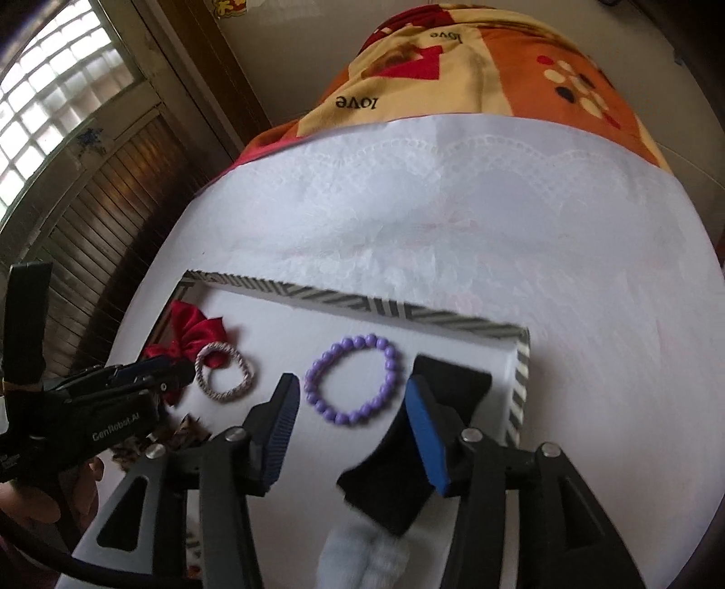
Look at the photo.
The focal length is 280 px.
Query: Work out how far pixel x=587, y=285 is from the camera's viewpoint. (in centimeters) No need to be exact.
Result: about 17 centimeters
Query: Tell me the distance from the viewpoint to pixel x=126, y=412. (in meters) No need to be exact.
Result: about 0.10 meters
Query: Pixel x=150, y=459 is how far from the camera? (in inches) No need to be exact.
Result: about 2 inches
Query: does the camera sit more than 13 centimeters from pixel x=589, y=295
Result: yes
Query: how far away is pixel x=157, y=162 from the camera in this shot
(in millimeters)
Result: about 413 millimeters
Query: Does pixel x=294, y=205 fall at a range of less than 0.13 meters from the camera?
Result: no
